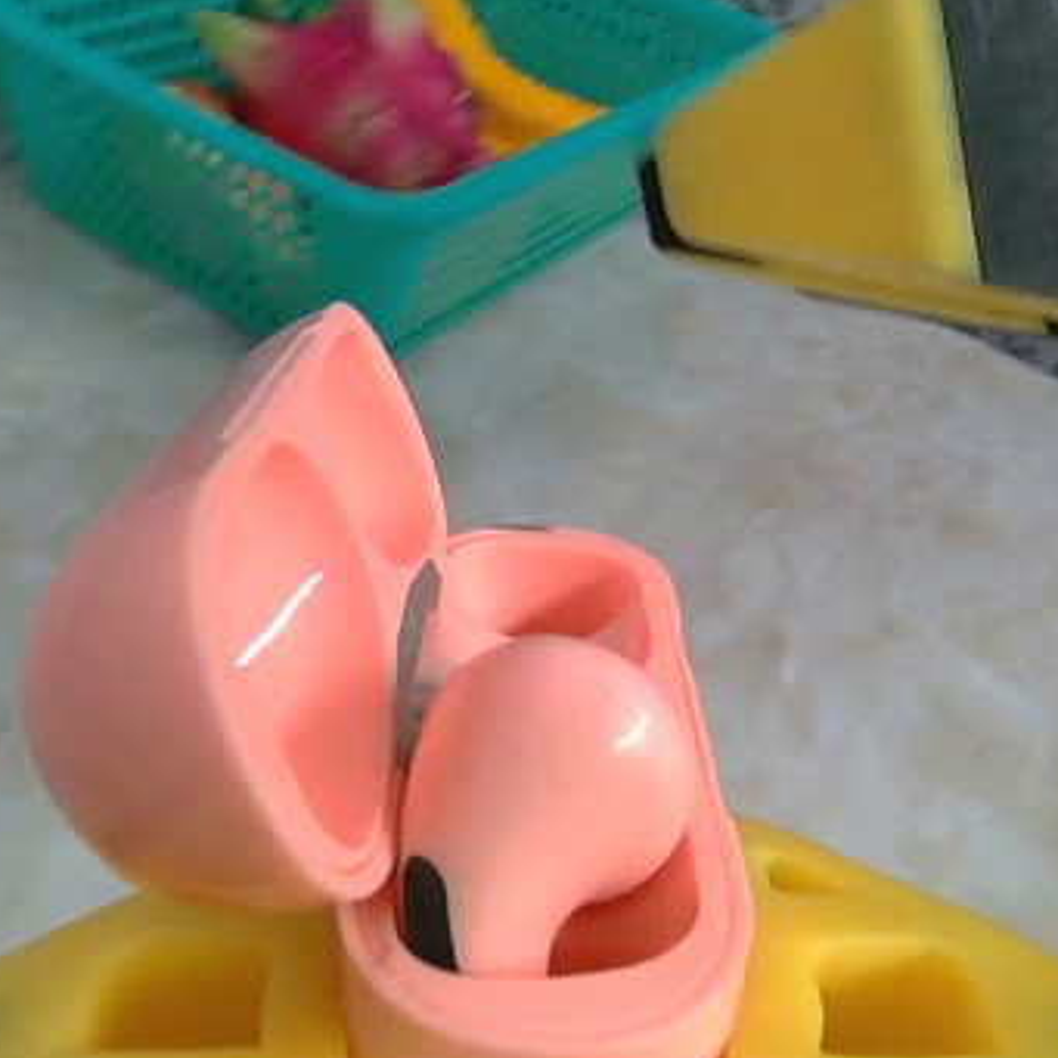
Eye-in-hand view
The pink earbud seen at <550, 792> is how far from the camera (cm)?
It's about 6.0 cm away.

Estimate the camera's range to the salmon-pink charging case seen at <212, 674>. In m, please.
0.054 m or so.

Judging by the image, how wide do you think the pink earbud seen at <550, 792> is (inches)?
My estimate is 0.6 in.

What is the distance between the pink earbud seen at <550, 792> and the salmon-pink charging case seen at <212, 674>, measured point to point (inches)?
~0.7 in

